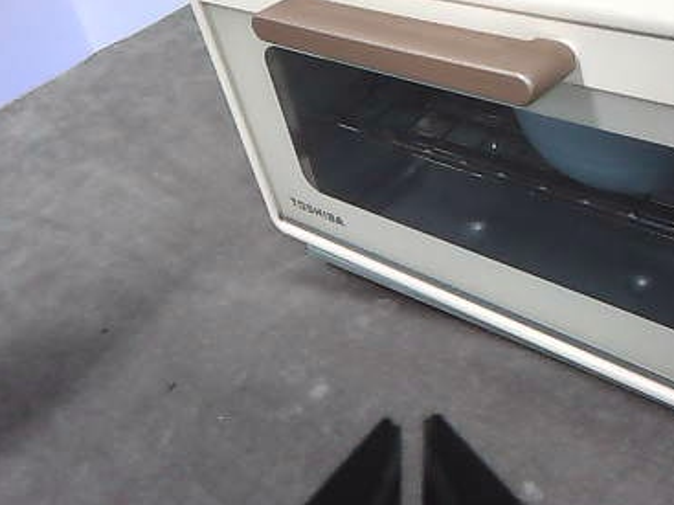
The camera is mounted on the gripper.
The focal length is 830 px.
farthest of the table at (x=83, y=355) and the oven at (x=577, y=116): The table.
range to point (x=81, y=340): 506 millimeters.
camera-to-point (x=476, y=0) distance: 288 millimeters.
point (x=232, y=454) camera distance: 413 millimeters.
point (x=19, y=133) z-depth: 738 millimeters.
